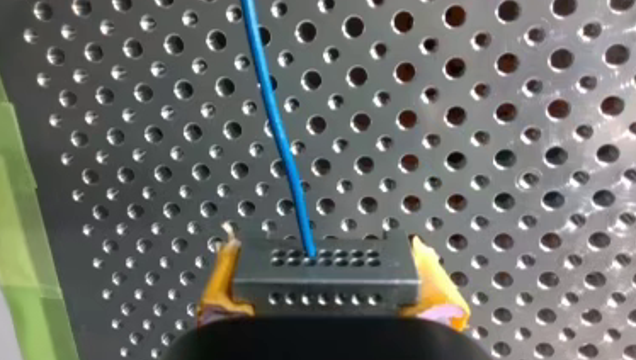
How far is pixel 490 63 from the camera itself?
208 mm

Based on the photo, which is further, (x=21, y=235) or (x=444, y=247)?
(x=21, y=235)

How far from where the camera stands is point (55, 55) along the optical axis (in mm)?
244

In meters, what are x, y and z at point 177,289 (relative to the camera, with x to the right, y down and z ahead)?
(-0.076, 0.060, 0.278)

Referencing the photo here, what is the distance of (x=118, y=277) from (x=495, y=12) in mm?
233

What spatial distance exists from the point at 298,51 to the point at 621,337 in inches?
7.89

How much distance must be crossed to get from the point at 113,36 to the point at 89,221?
0.100 metres

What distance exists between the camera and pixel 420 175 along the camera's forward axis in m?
0.230

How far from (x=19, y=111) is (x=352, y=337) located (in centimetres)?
24.0

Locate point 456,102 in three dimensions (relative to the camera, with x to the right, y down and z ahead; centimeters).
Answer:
(5.8, -3.2, 21.5)

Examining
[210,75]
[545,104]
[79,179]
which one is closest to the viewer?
[545,104]

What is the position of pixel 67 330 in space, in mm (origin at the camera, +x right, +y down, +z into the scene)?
(-149, 90, 304)

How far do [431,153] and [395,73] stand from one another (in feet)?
0.126

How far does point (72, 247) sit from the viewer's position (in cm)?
28.1

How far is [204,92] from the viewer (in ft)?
0.768

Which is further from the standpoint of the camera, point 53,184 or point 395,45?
point 53,184

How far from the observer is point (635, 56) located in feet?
0.648

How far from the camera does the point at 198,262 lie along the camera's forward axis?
271 mm

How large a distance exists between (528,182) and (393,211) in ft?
0.196

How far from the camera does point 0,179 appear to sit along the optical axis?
0.273 m

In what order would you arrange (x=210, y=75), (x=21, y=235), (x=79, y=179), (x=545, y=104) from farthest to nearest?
(x=21, y=235) > (x=79, y=179) > (x=210, y=75) > (x=545, y=104)

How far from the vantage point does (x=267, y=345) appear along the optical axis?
77 mm

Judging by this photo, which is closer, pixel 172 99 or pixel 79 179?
pixel 172 99
